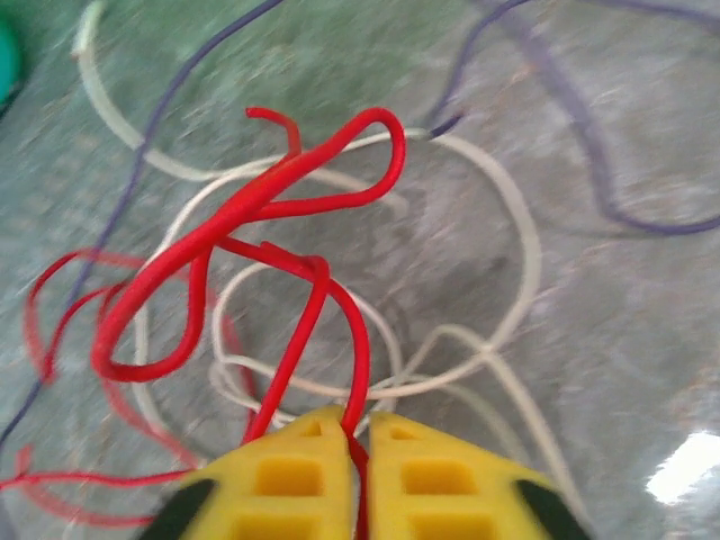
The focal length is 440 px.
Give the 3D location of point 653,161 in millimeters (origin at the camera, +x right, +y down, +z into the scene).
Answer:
(71, -26, 107)

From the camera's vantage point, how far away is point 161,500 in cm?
12.9

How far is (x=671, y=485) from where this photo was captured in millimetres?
100

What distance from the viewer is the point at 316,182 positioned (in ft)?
0.412

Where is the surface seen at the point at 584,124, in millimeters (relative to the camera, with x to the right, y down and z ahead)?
(56, -36, 111)

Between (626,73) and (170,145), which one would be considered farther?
(170,145)

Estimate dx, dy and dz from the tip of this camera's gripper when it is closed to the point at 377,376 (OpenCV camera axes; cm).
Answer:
(0.3, -0.6, 2.4)

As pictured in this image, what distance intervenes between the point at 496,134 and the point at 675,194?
0.147ft

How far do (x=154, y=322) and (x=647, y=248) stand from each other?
0.450ft

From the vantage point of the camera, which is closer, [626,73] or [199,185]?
[626,73]

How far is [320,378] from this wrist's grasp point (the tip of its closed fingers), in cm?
3.1

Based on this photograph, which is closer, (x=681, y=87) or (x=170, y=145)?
(x=681, y=87)

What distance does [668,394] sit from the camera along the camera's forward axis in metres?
0.102

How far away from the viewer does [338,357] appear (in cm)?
12.0

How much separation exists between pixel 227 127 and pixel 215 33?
0.104 ft

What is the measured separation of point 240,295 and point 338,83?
67 millimetres

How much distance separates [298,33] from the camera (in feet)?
0.428

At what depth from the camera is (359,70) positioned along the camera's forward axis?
125mm

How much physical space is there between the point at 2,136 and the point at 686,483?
0.227 m

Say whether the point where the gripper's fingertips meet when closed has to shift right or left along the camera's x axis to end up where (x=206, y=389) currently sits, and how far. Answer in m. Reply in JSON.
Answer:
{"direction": "left", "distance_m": 0.047}

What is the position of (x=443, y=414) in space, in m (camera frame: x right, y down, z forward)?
(0.020, 0.038, 0.113)

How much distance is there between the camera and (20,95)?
0.497 feet

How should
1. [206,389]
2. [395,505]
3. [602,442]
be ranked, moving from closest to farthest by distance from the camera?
[395,505] < [602,442] < [206,389]

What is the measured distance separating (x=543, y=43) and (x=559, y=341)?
0.077 meters

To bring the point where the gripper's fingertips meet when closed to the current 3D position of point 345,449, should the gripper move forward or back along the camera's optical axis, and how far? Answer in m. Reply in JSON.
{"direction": "back", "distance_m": 0.019}

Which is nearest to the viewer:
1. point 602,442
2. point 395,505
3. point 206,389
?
point 395,505

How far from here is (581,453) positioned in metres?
0.105
